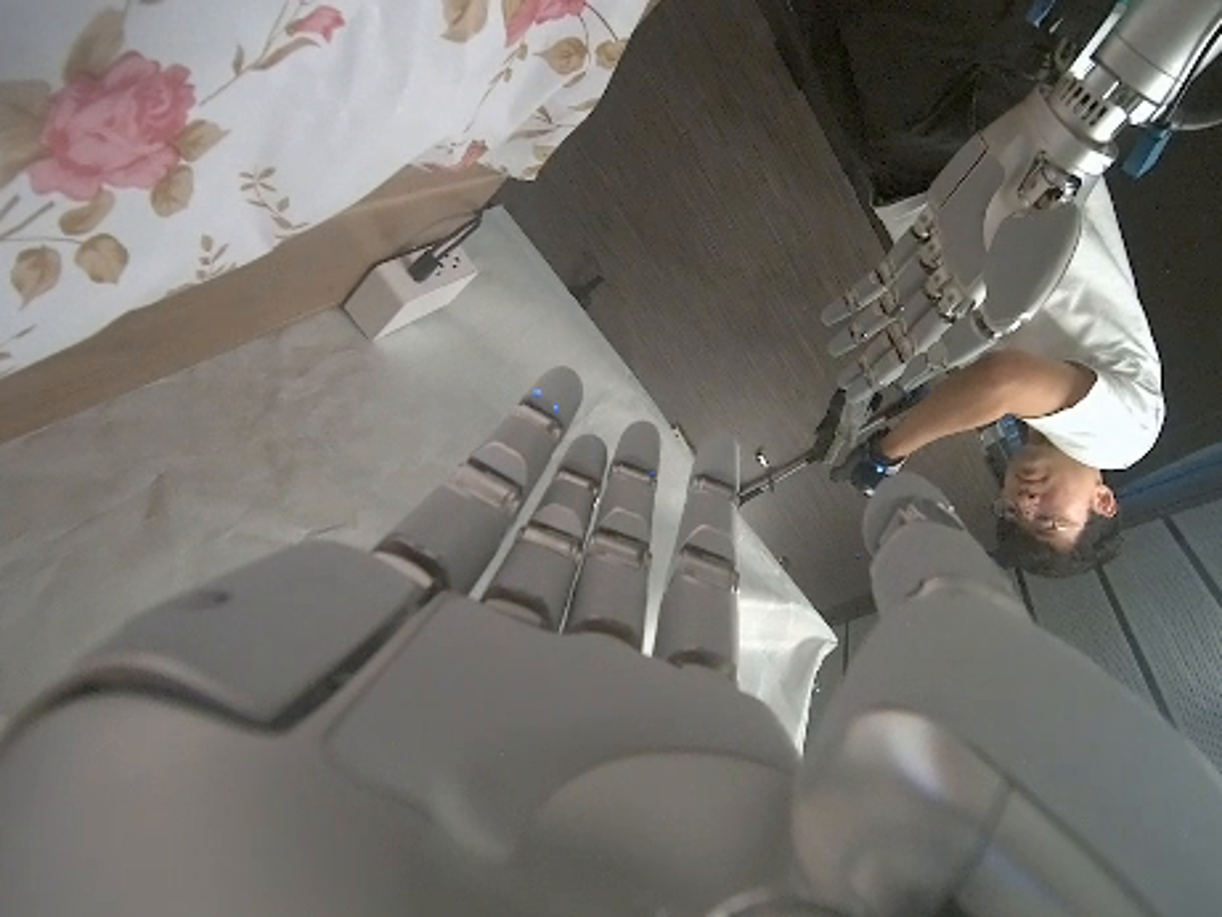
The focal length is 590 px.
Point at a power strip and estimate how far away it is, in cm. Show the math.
Location: (388, 300)
Opposite edges: (350, 316), (468, 257)
Span in the image = √((468 − 350)² + (316 − 257)²) = 132 px
True span ≈ 14.7 cm
Distance from the camera = focal length × true span ÷ span in the image = 590 × 14.7 ÷ 132 = 65.7 cm
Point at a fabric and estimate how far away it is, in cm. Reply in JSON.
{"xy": [59, 155], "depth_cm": 17.9}
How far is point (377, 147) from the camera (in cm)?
27.8
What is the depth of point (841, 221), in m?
1.61
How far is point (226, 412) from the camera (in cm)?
48.2
